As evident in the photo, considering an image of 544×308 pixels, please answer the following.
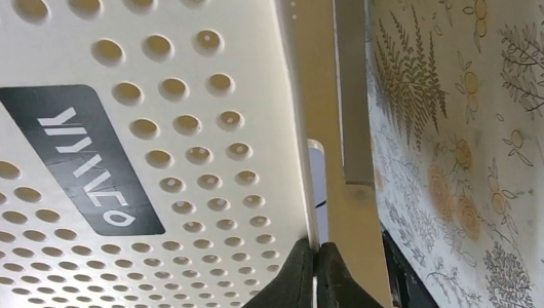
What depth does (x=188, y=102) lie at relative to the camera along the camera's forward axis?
109 millimetres

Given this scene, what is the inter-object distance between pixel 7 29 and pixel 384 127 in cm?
33.3

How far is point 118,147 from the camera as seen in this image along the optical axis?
0.122 metres

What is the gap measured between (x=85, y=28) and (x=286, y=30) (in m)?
0.041

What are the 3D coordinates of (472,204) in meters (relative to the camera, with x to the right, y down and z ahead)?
(0.113, 0.028, 0.239)

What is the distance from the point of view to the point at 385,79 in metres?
0.357

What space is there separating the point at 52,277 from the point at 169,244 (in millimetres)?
57

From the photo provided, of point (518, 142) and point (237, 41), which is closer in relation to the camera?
point (237, 41)

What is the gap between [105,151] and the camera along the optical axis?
123 millimetres

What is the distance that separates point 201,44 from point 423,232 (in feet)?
0.964

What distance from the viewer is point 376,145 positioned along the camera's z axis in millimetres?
439

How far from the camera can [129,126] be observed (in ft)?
0.381

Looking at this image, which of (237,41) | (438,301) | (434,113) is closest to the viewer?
(237,41)

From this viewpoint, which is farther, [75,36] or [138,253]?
[138,253]

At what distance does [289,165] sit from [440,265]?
0.244 m

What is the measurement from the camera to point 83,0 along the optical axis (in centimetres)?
9.3

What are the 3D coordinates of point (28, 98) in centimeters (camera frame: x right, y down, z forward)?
(-5.7, -1.3, 11.2)

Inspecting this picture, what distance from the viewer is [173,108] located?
0.363 feet

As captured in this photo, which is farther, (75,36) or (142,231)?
(142,231)

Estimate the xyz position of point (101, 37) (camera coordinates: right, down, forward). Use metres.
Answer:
(-0.035, -0.024, 0.099)

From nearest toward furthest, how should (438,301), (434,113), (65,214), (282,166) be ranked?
1. (282,166)
2. (65,214)
3. (434,113)
4. (438,301)

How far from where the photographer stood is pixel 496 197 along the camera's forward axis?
0.686ft

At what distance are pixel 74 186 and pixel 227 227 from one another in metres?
0.046
